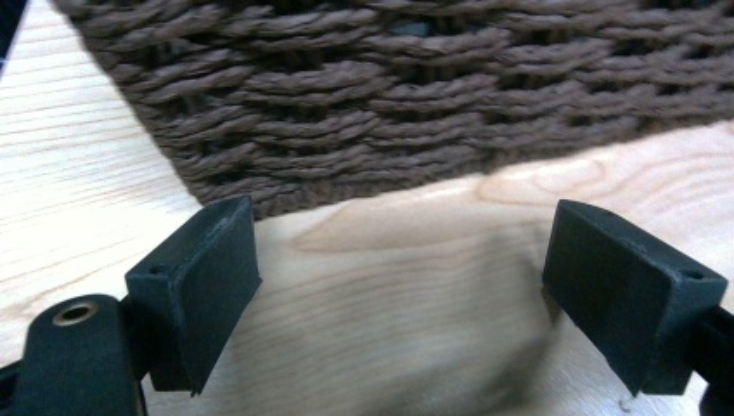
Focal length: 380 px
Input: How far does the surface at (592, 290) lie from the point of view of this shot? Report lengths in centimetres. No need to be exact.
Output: 8 cm
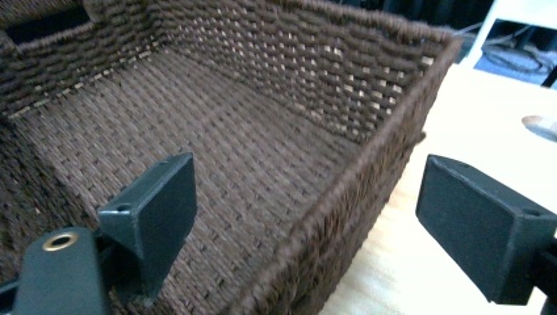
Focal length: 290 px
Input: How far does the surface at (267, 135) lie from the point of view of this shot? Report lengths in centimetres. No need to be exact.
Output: 29 cm
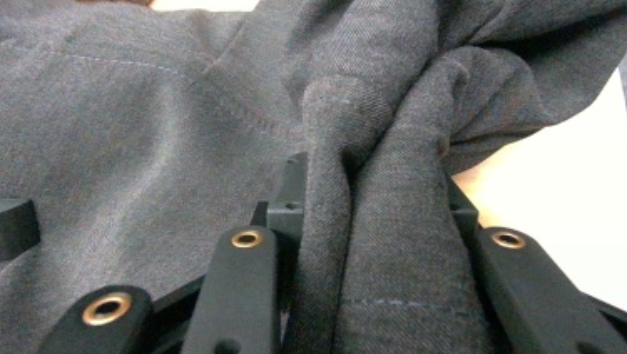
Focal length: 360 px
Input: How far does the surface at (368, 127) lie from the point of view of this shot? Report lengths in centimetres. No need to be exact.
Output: 8 cm
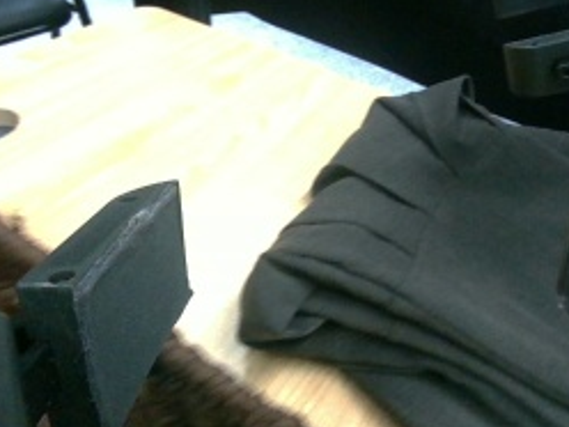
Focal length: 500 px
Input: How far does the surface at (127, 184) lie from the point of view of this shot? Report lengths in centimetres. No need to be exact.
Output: 37 cm
